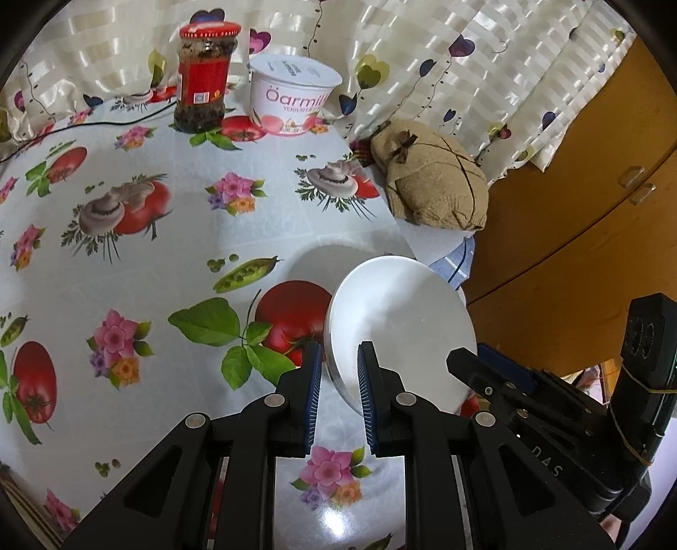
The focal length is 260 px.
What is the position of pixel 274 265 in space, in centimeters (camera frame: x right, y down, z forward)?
(-4.9, -1.5, 20.3)

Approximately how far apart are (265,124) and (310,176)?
0.319 ft

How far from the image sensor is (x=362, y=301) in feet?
0.522

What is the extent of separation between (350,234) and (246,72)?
0.345 m

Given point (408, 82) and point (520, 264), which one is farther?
point (520, 264)

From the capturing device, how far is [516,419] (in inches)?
3.27

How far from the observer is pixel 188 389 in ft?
0.464

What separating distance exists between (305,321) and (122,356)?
0.464ft

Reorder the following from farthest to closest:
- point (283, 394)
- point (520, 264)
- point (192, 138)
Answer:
point (520, 264)
point (192, 138)
point (283, 394)

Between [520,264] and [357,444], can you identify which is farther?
[520,264]

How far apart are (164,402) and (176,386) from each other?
0.050ft

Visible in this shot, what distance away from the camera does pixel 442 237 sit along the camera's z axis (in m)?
0.533

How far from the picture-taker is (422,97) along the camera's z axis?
467mm

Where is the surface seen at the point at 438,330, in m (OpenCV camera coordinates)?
(0.071, 0.032, 0.169)

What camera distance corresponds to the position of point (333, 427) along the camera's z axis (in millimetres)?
164

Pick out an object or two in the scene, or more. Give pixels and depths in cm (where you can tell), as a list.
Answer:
- yogurt tub (292, 97): 23.0 cm
- flowered counter (191, 237): 18.6 cm
- red-lidded jar (203, 76)

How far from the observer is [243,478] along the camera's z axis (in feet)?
0.148

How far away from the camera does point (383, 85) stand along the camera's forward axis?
14.76 inches
